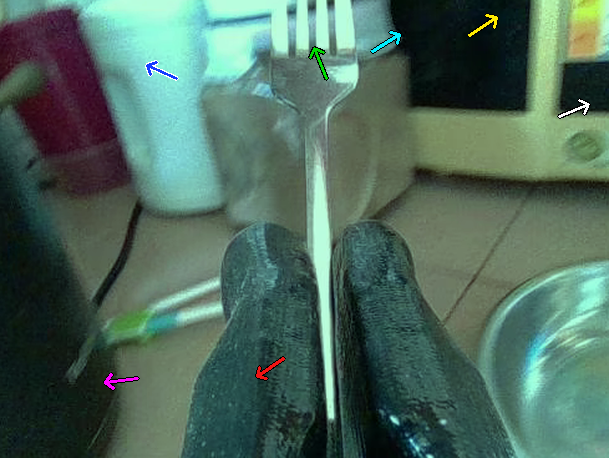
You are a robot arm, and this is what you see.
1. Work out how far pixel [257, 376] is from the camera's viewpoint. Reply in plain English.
The camera is 0.060 metres from pixel [257, 376].
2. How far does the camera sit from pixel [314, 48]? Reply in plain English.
0.125 metres or so.
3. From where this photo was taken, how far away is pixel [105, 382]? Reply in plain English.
Close to 0.217 metres.
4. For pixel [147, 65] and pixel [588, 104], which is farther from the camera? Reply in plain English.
The more distant is pixel [147, 65].
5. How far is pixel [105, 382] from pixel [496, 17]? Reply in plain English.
approx 0.293 metres
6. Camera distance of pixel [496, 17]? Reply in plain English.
Roughly 0.302 metres.
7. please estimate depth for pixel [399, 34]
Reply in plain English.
Approximately 0.342 metres.
